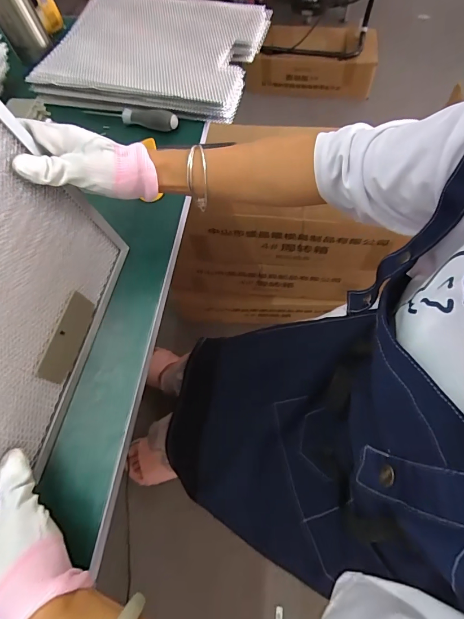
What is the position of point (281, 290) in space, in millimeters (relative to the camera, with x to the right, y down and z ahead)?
(133, -58, 953)

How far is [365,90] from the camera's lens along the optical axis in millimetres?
1481

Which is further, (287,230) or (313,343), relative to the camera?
(287,230)

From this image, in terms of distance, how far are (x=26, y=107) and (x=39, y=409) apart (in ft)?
1.32

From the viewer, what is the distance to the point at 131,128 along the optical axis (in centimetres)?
52.4

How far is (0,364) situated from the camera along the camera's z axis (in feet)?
1.03

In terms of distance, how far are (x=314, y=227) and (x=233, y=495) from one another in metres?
0.45

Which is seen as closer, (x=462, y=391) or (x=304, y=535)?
(x=462, y=391)

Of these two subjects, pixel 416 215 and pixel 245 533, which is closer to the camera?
pixel 416 215

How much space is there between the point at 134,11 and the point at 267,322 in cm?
84.5

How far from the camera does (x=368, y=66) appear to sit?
4.622 ft

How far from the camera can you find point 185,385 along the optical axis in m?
0.63

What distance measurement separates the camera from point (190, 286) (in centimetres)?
97.5

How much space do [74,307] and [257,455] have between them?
303 mm

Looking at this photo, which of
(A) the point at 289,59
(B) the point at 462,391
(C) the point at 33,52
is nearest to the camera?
(B) the point at 462,391

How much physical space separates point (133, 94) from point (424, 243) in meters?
0.47

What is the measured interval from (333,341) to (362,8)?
2.12 m

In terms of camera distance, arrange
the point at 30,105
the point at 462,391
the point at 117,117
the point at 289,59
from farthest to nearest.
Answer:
the point at 289,59
the point at 117,117
the point at 30,105
the point at 462,391

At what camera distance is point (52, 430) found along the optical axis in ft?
1.24

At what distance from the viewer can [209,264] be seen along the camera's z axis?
0.87 m

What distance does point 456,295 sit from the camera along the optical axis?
0.24 meters

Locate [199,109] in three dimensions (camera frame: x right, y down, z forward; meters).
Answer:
(-0.048, -0.300, 0.501)

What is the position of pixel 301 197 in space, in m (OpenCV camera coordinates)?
(0.076, -0.122, 0.374)
